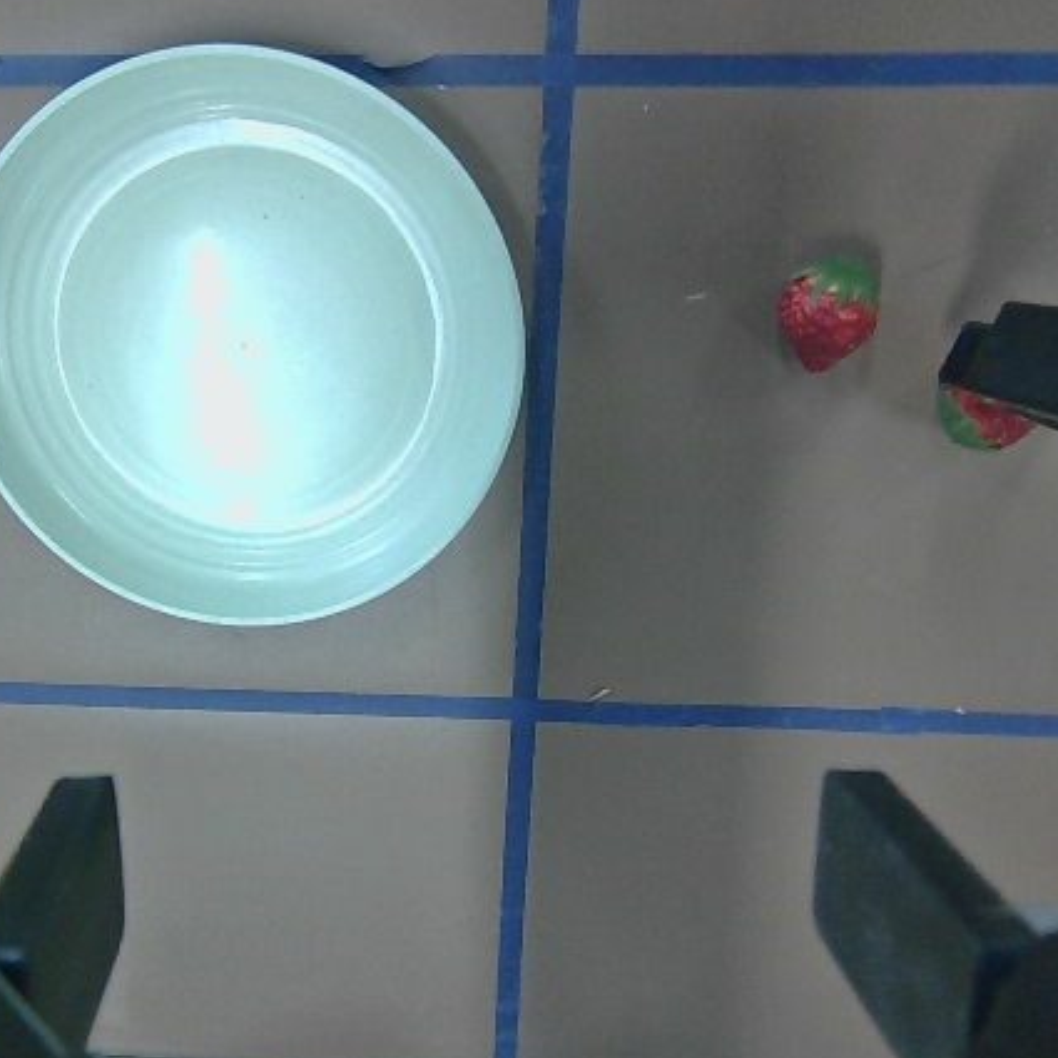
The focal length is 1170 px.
**Question:** Would a 15 mm slot accommodate the small red strawberry at (830, 299) widthwise?
**Answer:** no

**Question:** What's the depth of the small red strawberry at (830, 299) in this frame? (Unit: mm)
**Answer:** 373 mm

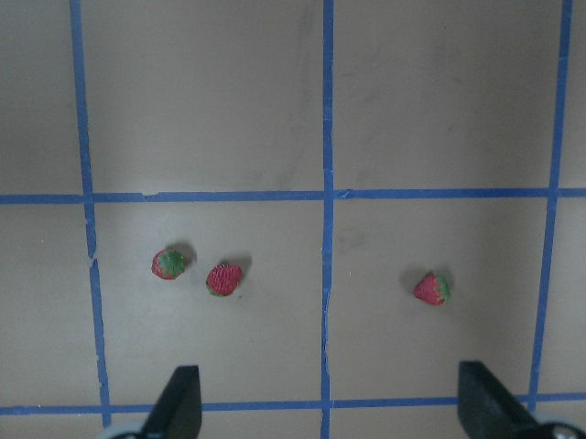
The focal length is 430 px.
**Question:** What's the depth of the small red strawberry at (432, 290) in this frame? (Unit: mm)
**Answer:** 436 mm

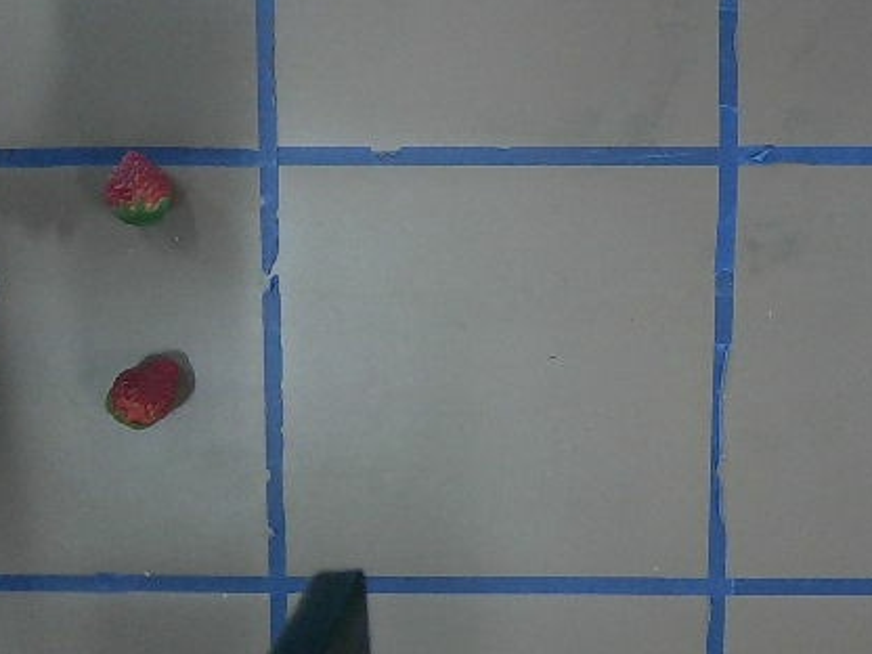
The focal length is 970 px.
**Question:** What's the depth of the small red strawberry at (141, 187) in this frame? (Unit: mm)
**Answer:** 495 mm

